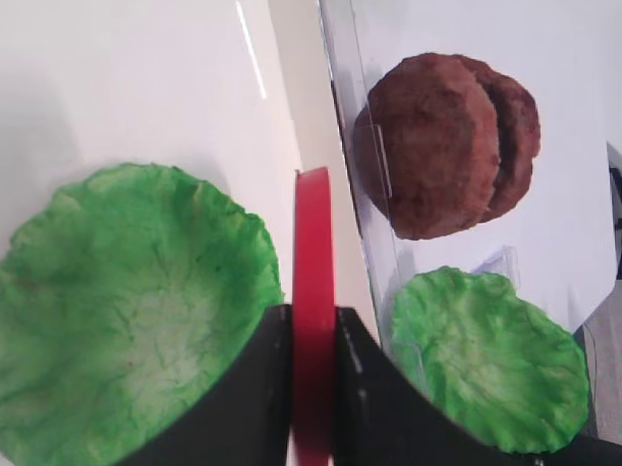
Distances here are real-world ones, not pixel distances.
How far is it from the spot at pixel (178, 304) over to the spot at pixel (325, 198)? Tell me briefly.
Close to 9.5 cm.
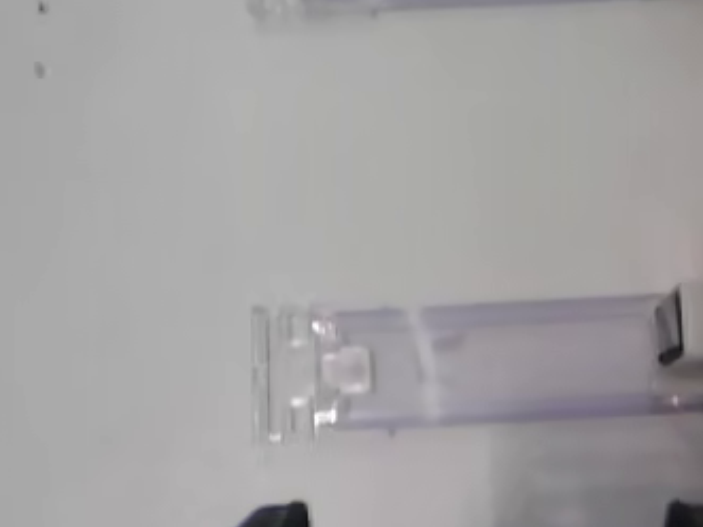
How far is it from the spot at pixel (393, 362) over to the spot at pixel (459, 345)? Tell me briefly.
Close to 1.9 cm.
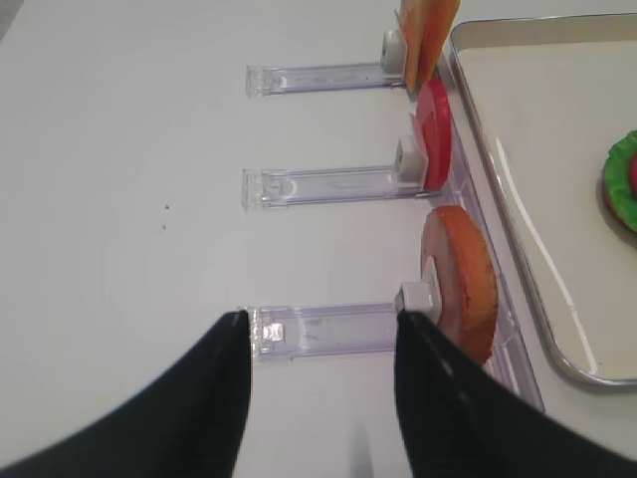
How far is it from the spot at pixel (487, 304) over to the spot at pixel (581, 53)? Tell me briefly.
Close to 36.1 cm.
